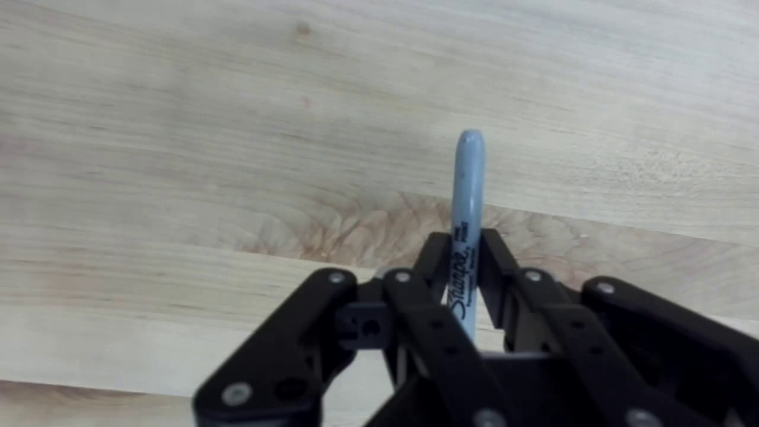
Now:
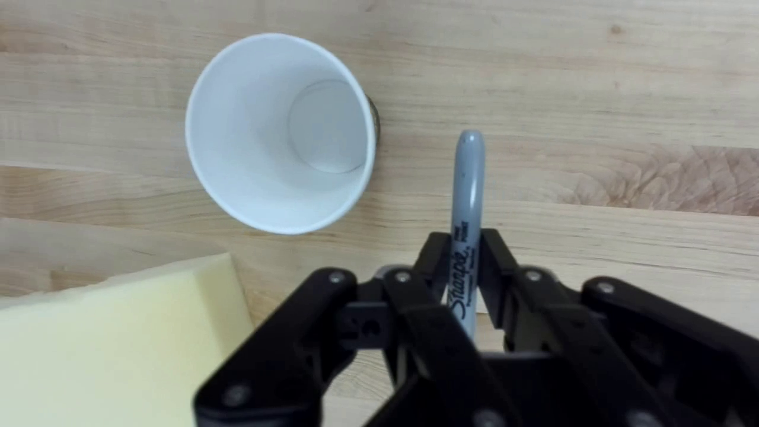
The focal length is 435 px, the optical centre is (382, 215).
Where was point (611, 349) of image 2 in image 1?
on the gripper
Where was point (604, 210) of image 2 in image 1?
[298, 264]
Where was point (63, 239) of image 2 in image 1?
out of view
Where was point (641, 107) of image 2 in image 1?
[338, 135]
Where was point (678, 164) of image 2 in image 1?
[383, 213]
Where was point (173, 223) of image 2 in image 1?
out of view
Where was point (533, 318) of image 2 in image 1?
on the gripper
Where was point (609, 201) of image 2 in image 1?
[304, 253]
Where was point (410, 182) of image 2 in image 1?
[19, 207]
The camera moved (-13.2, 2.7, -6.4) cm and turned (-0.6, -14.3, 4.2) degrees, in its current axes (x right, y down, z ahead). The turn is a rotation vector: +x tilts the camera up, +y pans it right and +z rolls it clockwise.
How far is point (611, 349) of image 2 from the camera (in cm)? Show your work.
In image 1: it moves with the camera, so can't triangulate
Estimated depth: about 8.9 cm
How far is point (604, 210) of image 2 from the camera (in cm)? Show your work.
In image 1: (298, 264)
Lens distortion: small
With the camera's turn undone = (298, 264) rotated by (0.6, 14.3, -4.2) degrees = (411, 261)
Disparity in x = 411 - 604 = -193 px
Pixels from centre = 411 - 382 = 29 px
Depth = (focal length * move right - pixels from centre * move ahead) / disparity = (435 * (-13.2) - 29 * (-6.4)) / (-193) = (-5742 - (-185.6)) / (-193) = -5556.4 / (-193) = 28.8 cm
